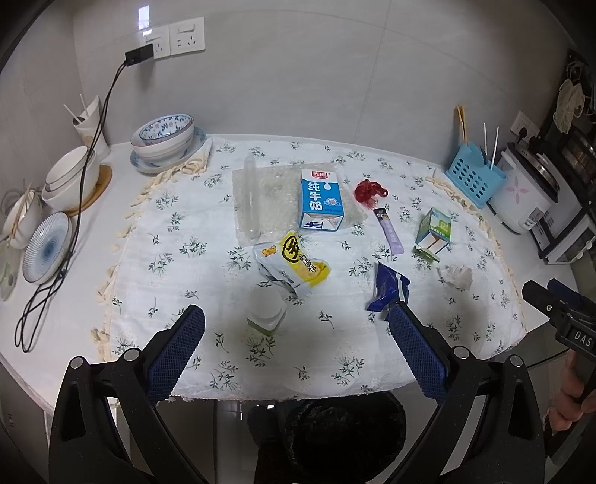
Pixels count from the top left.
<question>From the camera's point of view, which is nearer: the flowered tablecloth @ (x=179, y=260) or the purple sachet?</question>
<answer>The flowered tablecloth.</answer>
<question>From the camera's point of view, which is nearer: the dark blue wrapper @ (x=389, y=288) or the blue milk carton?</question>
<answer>The dark blue wrapper.</answer>
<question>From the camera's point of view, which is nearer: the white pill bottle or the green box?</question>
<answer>The white pill bottle.</answer>
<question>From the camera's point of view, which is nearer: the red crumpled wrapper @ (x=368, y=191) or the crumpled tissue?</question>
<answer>The crumpled tissue.</answer>
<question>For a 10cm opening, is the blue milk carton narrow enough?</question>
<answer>Yep.</answer>
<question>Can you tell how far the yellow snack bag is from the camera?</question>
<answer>32.9cm.</answer>
